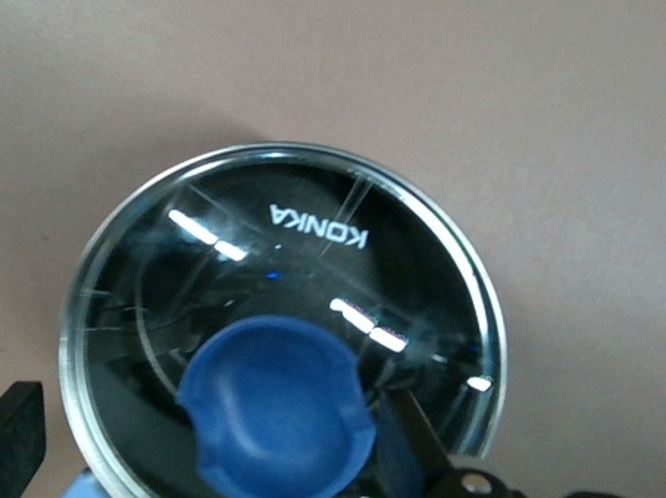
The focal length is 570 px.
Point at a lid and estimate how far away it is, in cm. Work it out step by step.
Pixel: (308, 234)
Edges: (61, 346), (503, 346)
Span in the image = 503 - 61 = 442 px
True span ≈ 16.7 cm
Depth = focal length · true span / span in the image = 570 · 16.7 / 442 = 21.5 cm
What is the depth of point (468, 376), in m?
0.213
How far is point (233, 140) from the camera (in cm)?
29.8
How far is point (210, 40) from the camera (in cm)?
29.5
